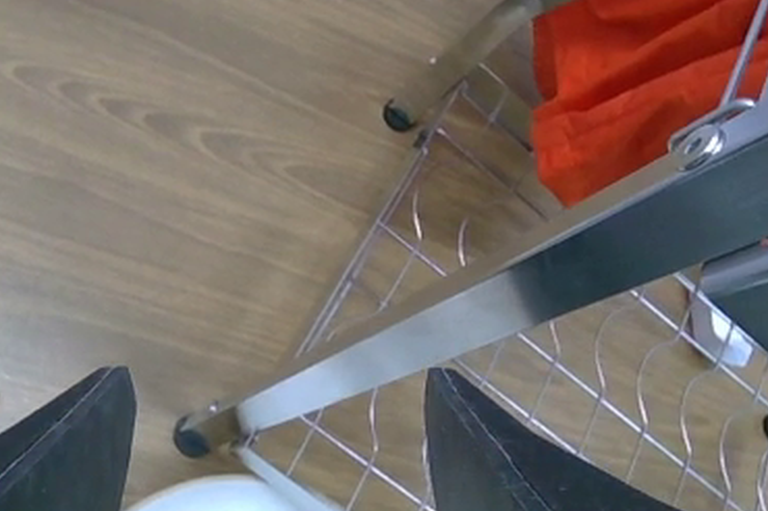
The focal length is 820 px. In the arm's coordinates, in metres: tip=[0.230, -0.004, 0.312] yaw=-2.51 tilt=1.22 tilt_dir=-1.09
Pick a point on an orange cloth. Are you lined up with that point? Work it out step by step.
Orange cloth: at (634, 59)
Going straight down, the gripper lands at: (68, 495)
Gap right in the picture: about 0.243 m
Gap up in the picture: about 0.215 m
Picture right, in the arm's axes = (cos(yaw), sin(yaw)) = (cos(-2.51), sin(-2.51)) = (-0.807, -0.590)
Picture up, in the arm's axes = (-sin(yaw), cos(yaw)) = (0.590, -0.807)
Move = gap right * picture right + gap up * picture up = 0.243 * (-0.807, -0.590) + 0.215 * (0.590, -0.807) = (-0.069, -0.317) m
Goal = tip + move = (0.230, -0.004) + (-0.069, -0.317) = (0.161, -0.321) m
Distance to move = sqrt((-0.069)^2 + (-0.317)^2) = 0.324 m
Lined up (within 0.02 m)? 0.324 >= 0.02, so no
